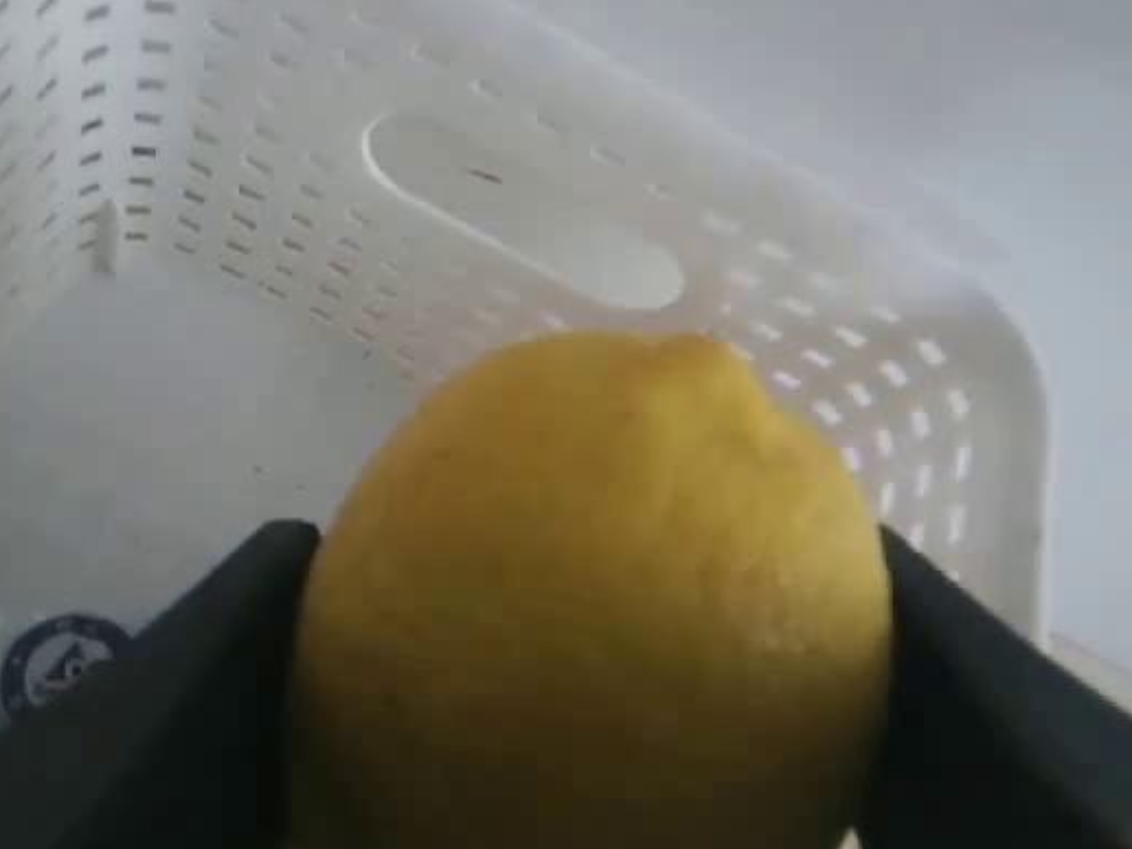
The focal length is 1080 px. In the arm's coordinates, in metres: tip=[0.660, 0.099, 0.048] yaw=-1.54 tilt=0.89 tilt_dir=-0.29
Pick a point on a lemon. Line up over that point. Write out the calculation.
Lemon: pixel (595, 608)
Spot straight below the gripper: (582, 603)
Gap right in the picture ~ -0.015 m
Gap up in the picture ~ -0.009 m
Picture right, in the arm's axes = (cos(yaw), sin(yaw)) = (cos(-1.54), sin(-1.54)) = (0.031, -1.000)
Picture up, in the arm's axes = (-sin(yaw), cos(yaw)) = (1.000, 0.031)
Move = gap right * picture right + gap up * picture up = -0.015 * (0.031, -1.000) + (-0.009) * (1.000, 0.031) = (-0.009, 0.015) m
Target = tip + move = (0.660, 0.099) + (-0.009, 0.015) = (0.651, 0.114) m
Distance to move = sqrt((-0.009)**2 + 0.015**2) = 0.017 m
Lined up already (within 0.02 m)? 0.017 < 0.02, so yes
